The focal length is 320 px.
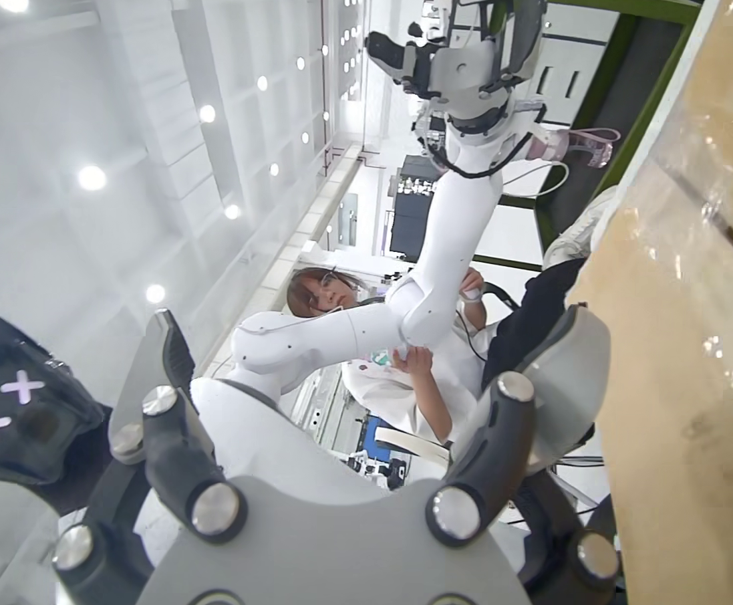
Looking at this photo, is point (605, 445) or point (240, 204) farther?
point (240, 204)

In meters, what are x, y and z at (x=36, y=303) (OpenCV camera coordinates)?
(-3.097, 0.021, 2.649)

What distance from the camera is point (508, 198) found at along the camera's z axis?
118.0 centimetres

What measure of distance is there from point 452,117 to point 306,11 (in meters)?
6.92

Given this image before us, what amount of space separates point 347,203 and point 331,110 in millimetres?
1942

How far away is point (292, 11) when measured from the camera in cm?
482.2

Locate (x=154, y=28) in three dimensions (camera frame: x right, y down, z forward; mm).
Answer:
(-2325, -3011, 3041)

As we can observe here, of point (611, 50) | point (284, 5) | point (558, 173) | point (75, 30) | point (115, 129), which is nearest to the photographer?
point (611, 50)

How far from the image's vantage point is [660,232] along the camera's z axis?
0.15 meters

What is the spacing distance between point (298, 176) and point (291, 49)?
2110 millimetres

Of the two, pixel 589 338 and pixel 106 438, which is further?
pixel 106 438

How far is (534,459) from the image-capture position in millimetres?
79

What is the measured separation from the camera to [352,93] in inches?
237.11

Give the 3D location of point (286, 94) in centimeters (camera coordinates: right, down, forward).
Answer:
(-140.8, -361.0, 522.9)

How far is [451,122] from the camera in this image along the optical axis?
346 millimetres

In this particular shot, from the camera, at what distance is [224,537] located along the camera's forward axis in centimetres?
5.1

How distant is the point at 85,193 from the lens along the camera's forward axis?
2933mm

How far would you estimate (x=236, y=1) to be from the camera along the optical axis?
12.688 feet

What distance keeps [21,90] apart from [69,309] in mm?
2022

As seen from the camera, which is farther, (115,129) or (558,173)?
(115,129)

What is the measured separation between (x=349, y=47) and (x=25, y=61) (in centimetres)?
507.3

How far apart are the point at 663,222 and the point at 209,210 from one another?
16.366 feet

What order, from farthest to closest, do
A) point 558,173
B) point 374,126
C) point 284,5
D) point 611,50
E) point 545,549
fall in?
point 374,126 > point 284,5 > point 558,173 > point 611,50 > point 545,549
